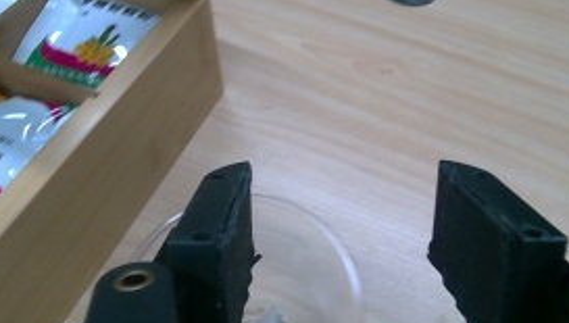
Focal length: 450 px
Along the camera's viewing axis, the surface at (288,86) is 12 inches out.
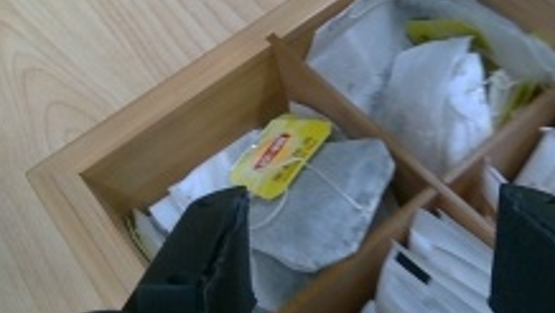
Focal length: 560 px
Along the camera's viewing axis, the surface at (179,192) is 7 inches out.
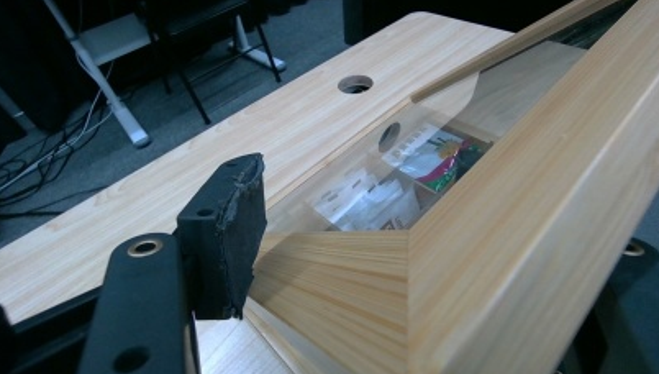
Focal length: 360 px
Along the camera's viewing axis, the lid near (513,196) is 3 inches out.
